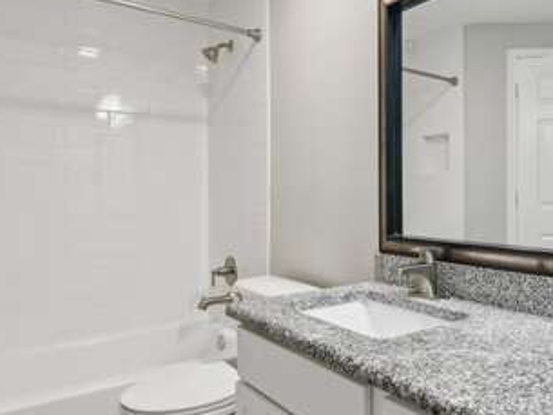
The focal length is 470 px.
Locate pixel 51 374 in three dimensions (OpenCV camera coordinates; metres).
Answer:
(-1.05, 0.81, 2.69)

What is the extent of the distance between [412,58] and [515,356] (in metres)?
1.05

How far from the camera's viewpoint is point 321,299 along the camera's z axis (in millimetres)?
1423

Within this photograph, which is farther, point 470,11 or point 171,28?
point 171,28

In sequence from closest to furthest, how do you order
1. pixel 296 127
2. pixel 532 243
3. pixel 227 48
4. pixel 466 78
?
pixel 532 243
pixel 466 78
pixel 296 127
pixel 227 48

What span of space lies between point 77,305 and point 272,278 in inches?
46.2

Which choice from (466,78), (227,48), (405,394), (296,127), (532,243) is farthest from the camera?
(227,48)

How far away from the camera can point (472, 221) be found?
133 centimetres

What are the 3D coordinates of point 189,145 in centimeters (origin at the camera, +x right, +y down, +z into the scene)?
(-49, -39, 310)

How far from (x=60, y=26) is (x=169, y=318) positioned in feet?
5.60

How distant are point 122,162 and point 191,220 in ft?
1.70

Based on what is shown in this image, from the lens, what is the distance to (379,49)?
161 cm

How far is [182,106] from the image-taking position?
3054 millimetres

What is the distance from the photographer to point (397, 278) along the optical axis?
5.08ft

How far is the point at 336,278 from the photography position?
1.91 metres

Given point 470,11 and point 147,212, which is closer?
point 470,11

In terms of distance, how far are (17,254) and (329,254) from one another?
164cm

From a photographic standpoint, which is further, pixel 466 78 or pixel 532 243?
pixel 466 78

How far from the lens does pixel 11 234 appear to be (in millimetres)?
2683

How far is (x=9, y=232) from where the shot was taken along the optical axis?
105 inches

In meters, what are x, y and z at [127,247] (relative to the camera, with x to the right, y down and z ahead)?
(-0.79, 0.22, 2.95)

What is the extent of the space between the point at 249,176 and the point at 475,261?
151 centimetres

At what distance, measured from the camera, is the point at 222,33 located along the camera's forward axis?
9.42ft
